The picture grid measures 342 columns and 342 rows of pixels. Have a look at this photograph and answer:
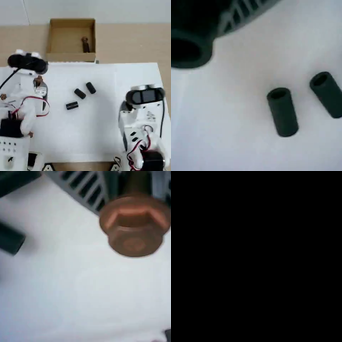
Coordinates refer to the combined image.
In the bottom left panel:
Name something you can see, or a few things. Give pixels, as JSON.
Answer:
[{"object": "copper bolt", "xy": [134, 229]}]

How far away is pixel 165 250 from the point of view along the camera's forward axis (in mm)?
259

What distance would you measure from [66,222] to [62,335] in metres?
0.165

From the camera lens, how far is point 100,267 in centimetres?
25.3

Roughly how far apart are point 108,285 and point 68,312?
7.1 centimetres

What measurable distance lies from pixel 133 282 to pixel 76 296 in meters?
0.088

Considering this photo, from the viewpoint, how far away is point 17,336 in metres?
0.226

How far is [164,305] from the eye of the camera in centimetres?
23.7

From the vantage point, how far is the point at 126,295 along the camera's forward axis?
241 mm

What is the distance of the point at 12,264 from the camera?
0.254 meters

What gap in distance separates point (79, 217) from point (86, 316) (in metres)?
0.149

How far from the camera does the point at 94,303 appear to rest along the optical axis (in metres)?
0.238

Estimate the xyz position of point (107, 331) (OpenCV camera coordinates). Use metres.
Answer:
(0.031, 0.104, 0.227)

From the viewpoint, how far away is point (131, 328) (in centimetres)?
22.8

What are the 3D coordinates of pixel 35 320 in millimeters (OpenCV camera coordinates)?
(-70, 89, 232)
